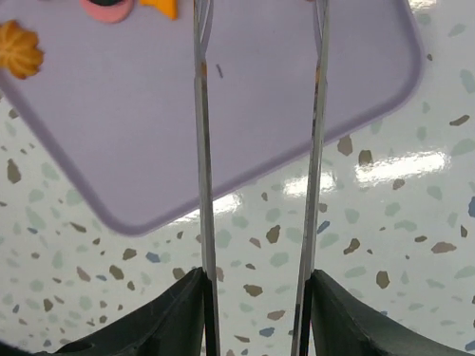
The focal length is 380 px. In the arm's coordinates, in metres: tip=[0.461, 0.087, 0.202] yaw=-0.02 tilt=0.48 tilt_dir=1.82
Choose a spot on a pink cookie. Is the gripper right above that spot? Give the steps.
Pink cookie: at (111, 14)
Where the gripper would land: (290, 167)
Error right in the image ≈ -0.134 m
Error up in the image ≈ 0.116 m
Image right, in the arm's axes = (cos(yaw), sin(yaw)) = (cos(-0.02), sin(-0.02)) = (1.000, -0.020)
Image up, in the arm's axes = (-sin(yaw), cos(yaw)) = (0.020, 1.000)
Move = error right × image right + error up × image up = -0.134 × (1.000, -0.020) + 0.116 × (0.020, 1.000) = (-0.132, 0.119) m
New position = tip + move = (0.461, 0.087) + (-0.132, 0.119) = (0.329, 0.206) m
Distance to move = √((-0.132)² + 0.119²) = 0.178 m
Lined up (within 0.02 m)? 0.178 ≥ 0.02, so no
